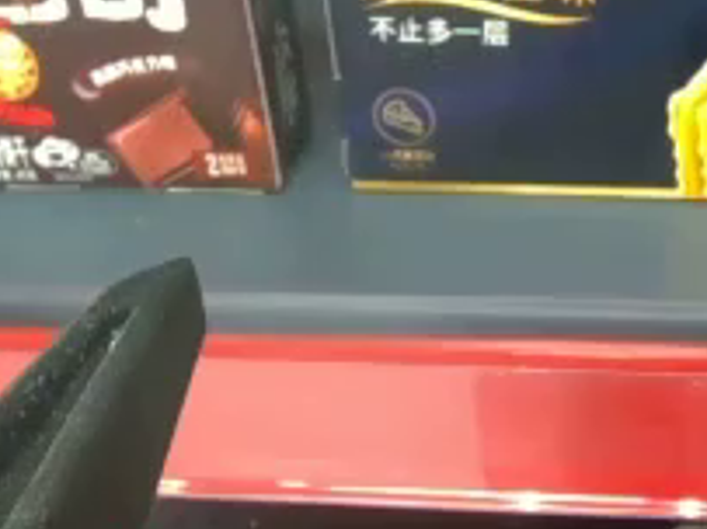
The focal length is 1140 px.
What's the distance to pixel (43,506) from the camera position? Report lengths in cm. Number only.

9.3

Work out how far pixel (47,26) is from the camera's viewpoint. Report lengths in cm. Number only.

30.6

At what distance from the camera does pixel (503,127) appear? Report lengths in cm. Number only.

29.4

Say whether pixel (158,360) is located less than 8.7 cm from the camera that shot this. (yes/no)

no

